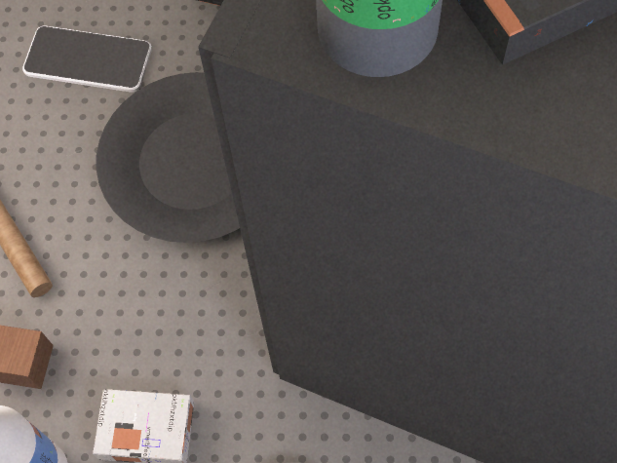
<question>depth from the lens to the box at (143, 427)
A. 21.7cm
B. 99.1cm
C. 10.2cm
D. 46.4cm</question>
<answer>B.</answer>
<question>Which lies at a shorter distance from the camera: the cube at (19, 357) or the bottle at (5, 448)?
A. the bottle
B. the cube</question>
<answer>A.</answer>
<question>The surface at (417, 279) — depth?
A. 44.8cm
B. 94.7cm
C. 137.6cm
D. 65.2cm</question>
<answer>D.</answer>
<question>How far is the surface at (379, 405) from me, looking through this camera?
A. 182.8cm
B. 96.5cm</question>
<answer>B.</answer>
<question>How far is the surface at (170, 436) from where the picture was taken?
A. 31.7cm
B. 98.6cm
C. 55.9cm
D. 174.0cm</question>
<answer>B.</answer>
